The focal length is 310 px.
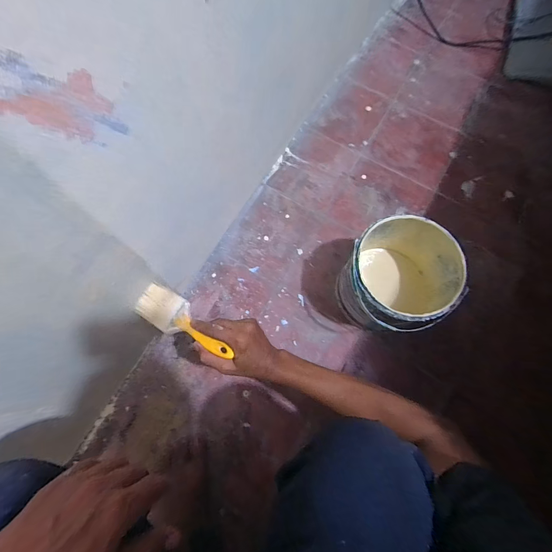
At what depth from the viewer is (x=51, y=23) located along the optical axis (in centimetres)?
22.2

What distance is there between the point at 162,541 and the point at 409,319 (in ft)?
1.35

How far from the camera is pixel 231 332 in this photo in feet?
1.44

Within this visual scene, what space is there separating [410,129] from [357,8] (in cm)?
31.4

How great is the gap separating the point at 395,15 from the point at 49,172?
1028 millimetres

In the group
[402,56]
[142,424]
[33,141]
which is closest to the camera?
[33,141]

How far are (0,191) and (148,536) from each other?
0.29 meters

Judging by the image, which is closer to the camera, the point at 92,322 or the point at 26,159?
the point at 26,159

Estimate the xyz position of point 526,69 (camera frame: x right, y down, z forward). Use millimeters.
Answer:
(647, -535, 812)

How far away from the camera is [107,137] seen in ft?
1.01

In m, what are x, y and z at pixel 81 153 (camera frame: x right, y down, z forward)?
(-0.181, -0.114, 0.293)

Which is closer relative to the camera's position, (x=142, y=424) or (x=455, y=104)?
(x=142, y=424)

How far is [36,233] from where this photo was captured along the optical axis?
0.29m

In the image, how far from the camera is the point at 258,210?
734 mm

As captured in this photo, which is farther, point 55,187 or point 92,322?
point 92,322

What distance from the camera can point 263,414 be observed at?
62.0cm

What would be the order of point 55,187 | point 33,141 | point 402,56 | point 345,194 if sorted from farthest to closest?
point 402,56
point 345,194
point 55,187
point 33,141

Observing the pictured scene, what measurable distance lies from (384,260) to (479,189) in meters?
0.31

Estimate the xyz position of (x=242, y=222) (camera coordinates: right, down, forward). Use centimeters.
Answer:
(-7.7, -12.5, 72.7)

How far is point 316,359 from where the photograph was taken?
0.65 metres

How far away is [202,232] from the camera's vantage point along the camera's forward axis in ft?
2.04

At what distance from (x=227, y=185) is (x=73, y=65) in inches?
14.93

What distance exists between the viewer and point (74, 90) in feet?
0.85
